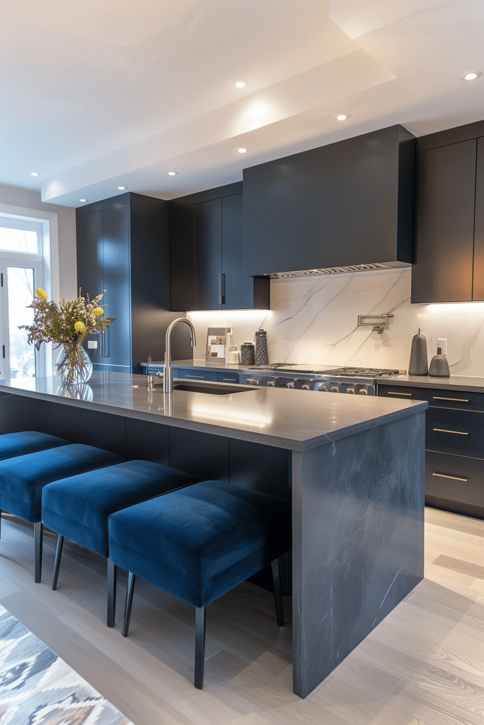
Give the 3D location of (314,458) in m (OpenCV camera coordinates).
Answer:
(0.22, 0.29, 1.50)

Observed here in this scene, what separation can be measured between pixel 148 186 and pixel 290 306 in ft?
6.01

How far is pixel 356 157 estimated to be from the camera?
343 centimetres

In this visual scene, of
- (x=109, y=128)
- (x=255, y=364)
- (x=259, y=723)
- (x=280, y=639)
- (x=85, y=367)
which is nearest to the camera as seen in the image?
(x=259, y=723)

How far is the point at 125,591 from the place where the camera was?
2.14m

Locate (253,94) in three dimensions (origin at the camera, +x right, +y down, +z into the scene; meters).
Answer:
(0.08, -1.82, 3.32)

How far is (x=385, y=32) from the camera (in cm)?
221

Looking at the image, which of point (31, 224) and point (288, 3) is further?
point (31, 224)

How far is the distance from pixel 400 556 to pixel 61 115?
380cm

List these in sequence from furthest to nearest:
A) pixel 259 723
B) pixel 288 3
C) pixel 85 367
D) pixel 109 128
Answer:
pixel 109 128 > pixel 85 367 > pixel 288 3 > pixel 259 723

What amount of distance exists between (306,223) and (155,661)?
3.05m

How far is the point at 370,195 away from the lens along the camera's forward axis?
338 cm

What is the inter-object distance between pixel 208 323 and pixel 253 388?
9.06ft

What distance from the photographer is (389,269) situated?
383 cm

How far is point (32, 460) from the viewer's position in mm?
2414

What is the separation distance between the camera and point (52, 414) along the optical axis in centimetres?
316

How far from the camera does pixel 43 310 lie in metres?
2.78

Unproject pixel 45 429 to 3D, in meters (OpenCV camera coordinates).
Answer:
(-1.30, 0.45, 3.24)

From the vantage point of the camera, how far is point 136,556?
5.52ft

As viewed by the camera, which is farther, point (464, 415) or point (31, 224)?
point (31, 224)

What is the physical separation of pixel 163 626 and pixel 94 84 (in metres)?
3.26

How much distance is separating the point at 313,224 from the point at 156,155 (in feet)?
4.82

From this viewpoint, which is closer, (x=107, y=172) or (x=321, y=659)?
(x=321, y=659)
